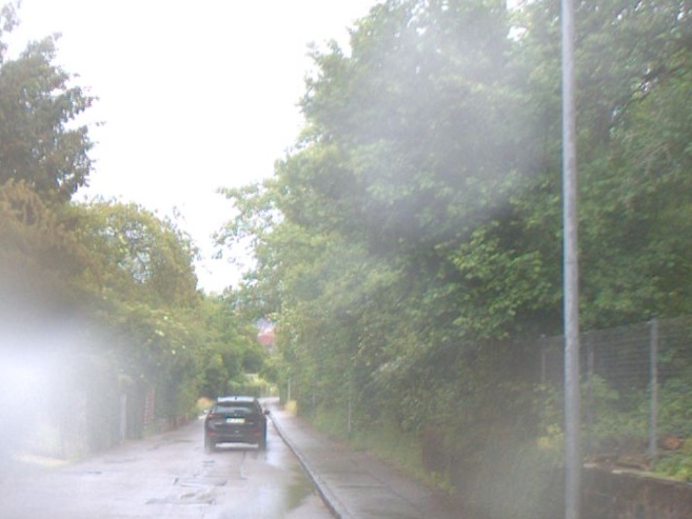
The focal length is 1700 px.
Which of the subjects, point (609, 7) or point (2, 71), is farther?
point (2, 71)

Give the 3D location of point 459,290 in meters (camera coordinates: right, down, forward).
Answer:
(1.16, 0.31, 17.62)

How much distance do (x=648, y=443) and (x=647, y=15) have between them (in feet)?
19.1

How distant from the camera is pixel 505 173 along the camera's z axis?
735 inches

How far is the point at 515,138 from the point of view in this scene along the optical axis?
18.9m

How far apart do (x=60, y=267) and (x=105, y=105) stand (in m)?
2.56

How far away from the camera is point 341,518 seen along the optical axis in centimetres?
2058

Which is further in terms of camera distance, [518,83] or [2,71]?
[2,71]

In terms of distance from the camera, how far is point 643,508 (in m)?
12.6

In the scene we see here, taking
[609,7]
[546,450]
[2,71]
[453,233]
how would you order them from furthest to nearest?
1. [2,71]
2. [609,7]
3. [453,233]
4. [546,450]

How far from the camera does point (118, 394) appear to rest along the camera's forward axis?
4891 centimetres

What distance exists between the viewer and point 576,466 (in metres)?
14.2

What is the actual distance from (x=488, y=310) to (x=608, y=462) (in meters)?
3.13

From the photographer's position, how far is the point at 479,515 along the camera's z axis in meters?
20.0

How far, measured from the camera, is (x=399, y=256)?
60.2 ft

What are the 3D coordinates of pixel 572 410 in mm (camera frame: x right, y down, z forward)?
(2210, 1408, 16804)

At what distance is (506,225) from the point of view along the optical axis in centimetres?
1845

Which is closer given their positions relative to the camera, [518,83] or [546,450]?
[546,450]

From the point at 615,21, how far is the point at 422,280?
179 inches

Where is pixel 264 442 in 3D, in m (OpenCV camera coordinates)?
(-2.28, 4.87, 47.40)

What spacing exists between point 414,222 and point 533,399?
2356 mm

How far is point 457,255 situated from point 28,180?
1013 centimetres

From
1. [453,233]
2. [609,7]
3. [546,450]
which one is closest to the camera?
[546,450]
